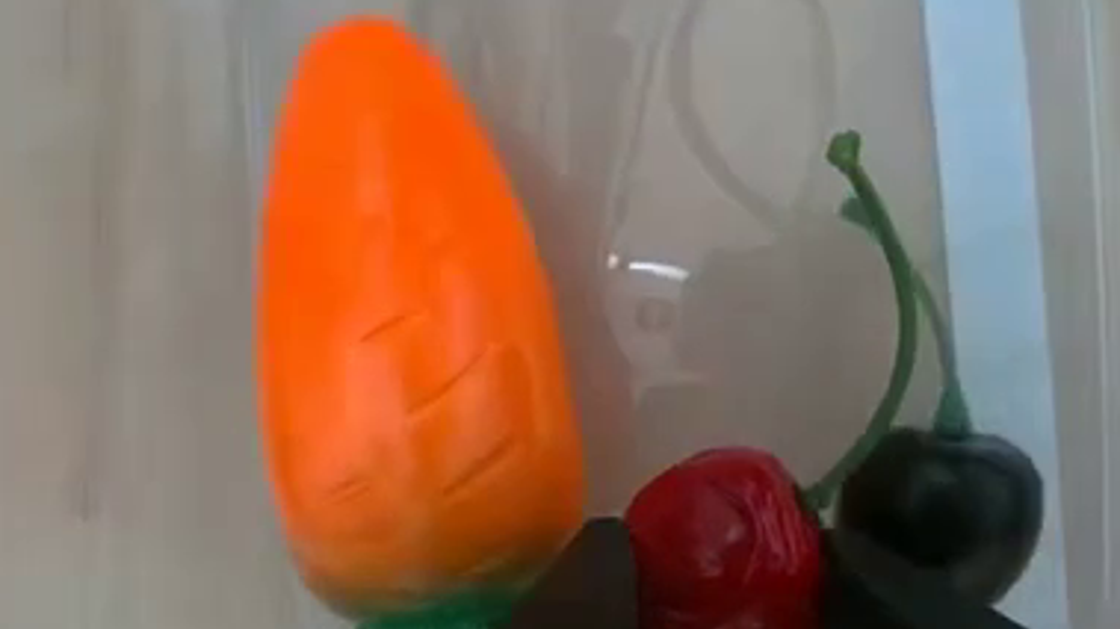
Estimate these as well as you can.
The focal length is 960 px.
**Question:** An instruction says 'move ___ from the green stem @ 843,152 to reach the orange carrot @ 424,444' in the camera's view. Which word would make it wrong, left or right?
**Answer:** Right

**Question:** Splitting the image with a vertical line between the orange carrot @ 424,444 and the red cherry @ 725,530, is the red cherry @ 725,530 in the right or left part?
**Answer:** Right

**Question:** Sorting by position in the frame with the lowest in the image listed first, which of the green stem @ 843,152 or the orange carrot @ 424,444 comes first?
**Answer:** The orange carrot

